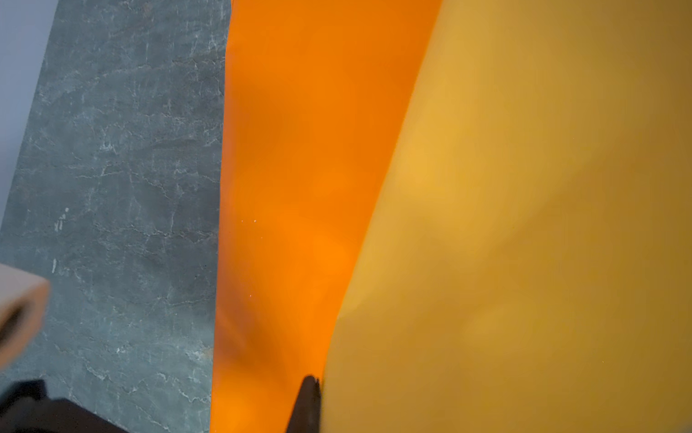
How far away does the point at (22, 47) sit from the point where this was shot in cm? I'd say 42.6 cm.
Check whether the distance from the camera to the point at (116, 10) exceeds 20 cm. Yes.
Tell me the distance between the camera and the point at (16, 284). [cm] 10.9 cm, roughly.
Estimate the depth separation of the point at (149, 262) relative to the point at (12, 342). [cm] That's about 19.3 cm.
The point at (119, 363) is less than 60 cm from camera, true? Yes.
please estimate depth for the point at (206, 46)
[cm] Close to 30.5 cm.
